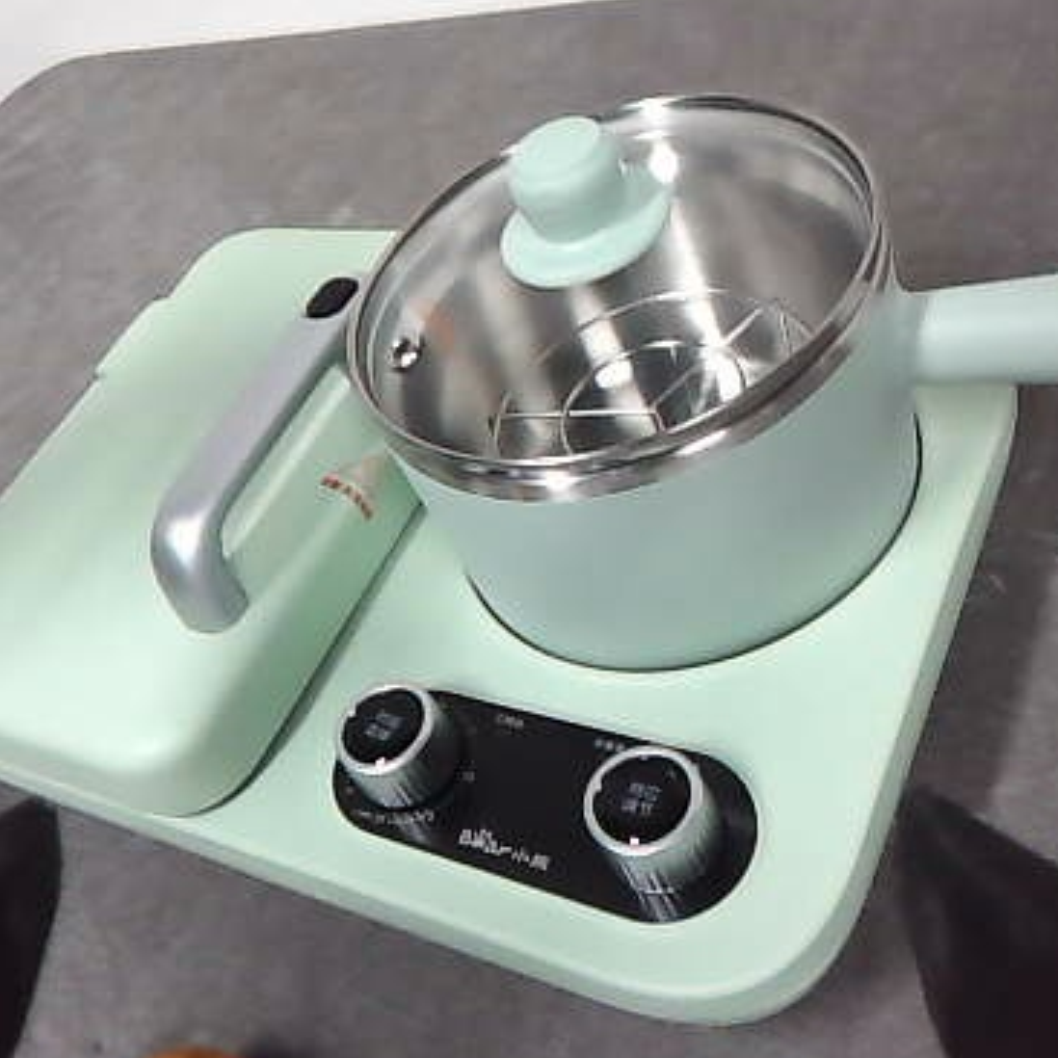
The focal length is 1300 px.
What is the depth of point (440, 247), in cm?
41.4
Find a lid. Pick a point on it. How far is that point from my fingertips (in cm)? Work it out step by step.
Where the fingertips would meet: pixel (487, 837), depth ≈ 12.3 cm
Lid: pixel (631, 290), depth ≈ 36.3 cm
Ahead = object depth - fingertip depth = 36.3 - 12.3 = 24.0 cm
Right of the fingertips ≈ 4.2 cm
Down from the fingertips ≈ -9.5 cm
Total distance = sqrt(ahead^2 + right^2 + down^2) = sqrt(24.0^2 + 4.2^2 + (-9.5)^2) = 26.2 cm
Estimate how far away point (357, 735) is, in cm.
38.8
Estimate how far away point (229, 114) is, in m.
0.88
